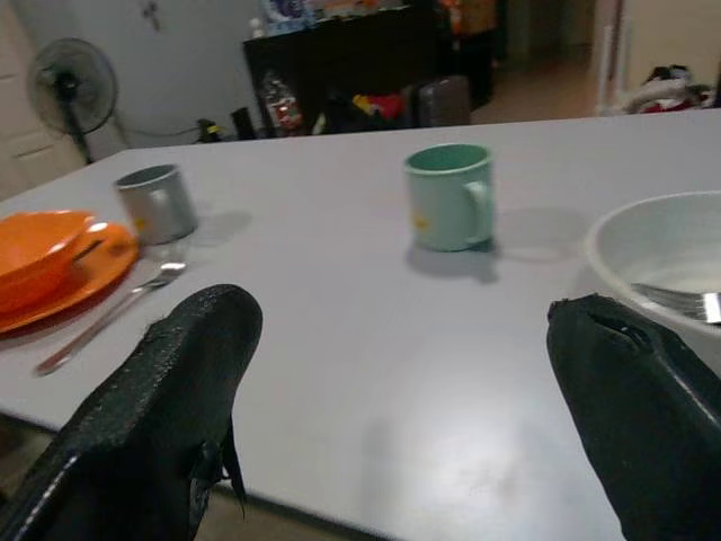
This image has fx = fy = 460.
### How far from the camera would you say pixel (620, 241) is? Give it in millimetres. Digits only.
297

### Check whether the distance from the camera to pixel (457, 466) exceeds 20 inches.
No

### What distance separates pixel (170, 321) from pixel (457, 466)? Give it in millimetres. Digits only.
207

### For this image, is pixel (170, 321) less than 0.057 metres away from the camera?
No

